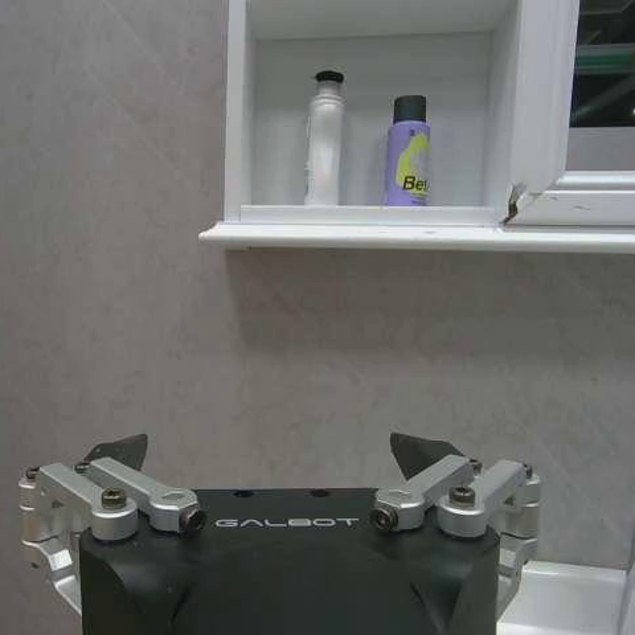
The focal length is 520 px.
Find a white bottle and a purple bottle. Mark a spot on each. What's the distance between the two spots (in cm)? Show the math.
White bottle: pixel (323, 139), depth ≈ 55.1 cm
Purple bottle: pixel (412, 151), depth ≈ 54.1 cm
Difference across the image ≈ 9.3 cm
Depth difference = 55.1 − 54.1 = 1.0 cm
Total distance = √(difference across the image² + depth difference²) = √(9.3² + 1.0²) = 9.4 cm
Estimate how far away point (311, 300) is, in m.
0.627
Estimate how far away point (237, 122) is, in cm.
52.8
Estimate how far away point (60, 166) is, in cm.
66.0
